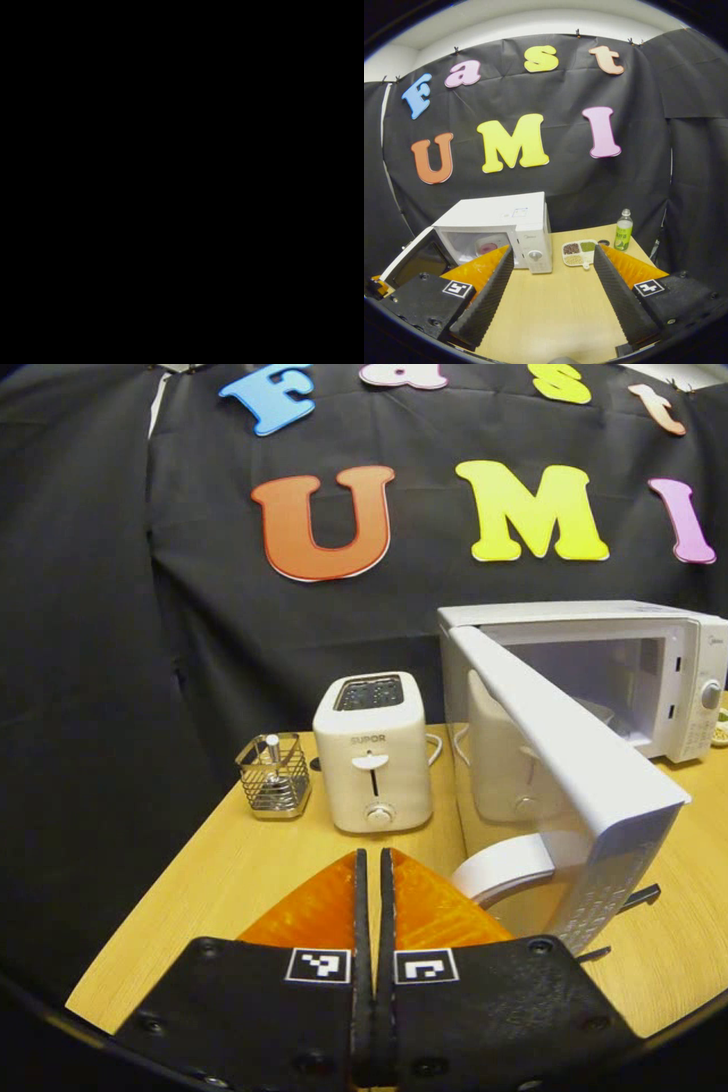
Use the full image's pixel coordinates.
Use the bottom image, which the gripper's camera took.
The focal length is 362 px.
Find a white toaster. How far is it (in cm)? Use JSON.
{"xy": [375, 750], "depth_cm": 34.1}
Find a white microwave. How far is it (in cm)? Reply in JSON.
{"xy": [684, 660], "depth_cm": 34.7}
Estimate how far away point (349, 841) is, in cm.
37.3
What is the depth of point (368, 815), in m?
0.362
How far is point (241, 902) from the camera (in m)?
0.281
